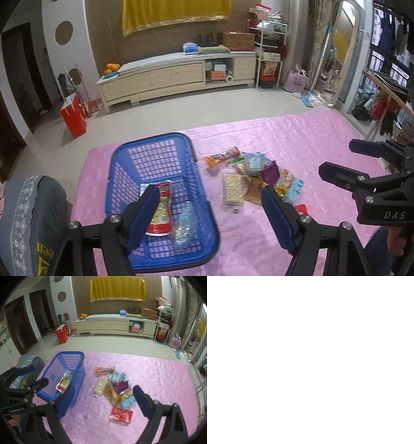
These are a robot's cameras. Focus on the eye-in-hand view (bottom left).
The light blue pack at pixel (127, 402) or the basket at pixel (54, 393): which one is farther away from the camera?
the basket
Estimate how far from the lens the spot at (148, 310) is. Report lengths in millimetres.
~1079 millimetres
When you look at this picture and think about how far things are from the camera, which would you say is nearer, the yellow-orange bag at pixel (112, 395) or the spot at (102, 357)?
the yellow-orange bag at pixel (112, 395)
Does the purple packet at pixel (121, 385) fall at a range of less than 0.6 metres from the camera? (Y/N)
Y
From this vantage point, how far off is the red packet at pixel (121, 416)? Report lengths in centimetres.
~26.6 centimetres
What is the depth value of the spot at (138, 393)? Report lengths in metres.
~0.089 metres
